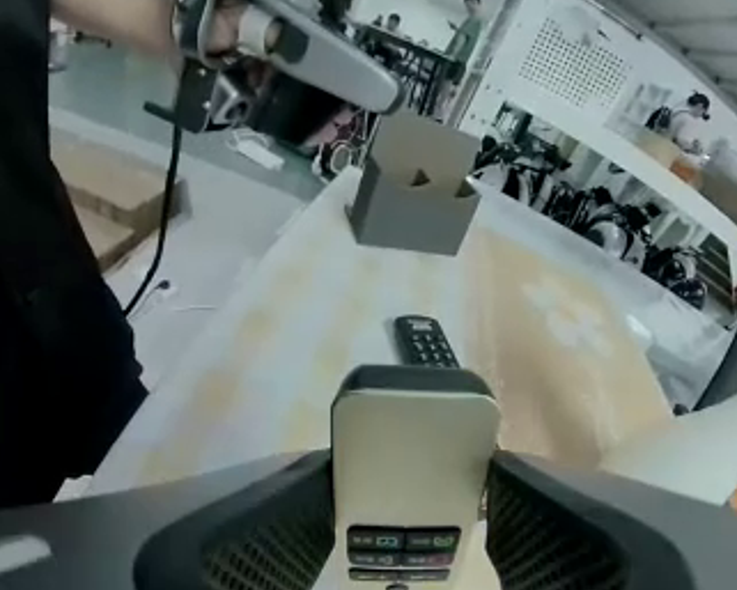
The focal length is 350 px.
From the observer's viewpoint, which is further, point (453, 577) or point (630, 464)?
point (630, 464)

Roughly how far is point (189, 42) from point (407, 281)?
32.3 cm

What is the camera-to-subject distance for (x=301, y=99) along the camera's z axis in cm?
22.4

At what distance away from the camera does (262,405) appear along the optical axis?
24.6 centimetres

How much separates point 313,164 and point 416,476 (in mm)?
1709

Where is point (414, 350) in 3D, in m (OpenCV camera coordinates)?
(0.041, 0.050, 0.310)

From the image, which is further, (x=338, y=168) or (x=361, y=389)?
(x=338, y=168)

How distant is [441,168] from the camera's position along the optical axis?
1.523 ft

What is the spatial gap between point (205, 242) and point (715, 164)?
2102mm

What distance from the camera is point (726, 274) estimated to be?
10.178 ft

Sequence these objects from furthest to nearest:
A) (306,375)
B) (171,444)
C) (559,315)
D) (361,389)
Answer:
1. (559,315)
2. (306,375)
3. (171,444)
4. (361,389)

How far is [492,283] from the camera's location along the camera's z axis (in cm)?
49.3

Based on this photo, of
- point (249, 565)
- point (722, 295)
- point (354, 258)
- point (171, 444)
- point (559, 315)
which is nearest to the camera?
point (249, 565)

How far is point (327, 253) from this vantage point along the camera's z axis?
0.408 metres

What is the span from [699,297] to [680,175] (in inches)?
38.83

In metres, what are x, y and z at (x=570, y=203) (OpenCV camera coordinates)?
(1.192, -0.551, 1.816)

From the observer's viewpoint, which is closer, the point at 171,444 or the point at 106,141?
the point at 171,444

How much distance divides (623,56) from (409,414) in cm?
107.5

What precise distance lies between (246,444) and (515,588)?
19.3 centimetres

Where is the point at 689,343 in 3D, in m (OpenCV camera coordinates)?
(1.138, 0.183, 0.932)

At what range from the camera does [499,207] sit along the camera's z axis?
1.101 metres

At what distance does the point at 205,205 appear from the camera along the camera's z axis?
1.512 m

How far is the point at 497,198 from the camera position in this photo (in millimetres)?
1176
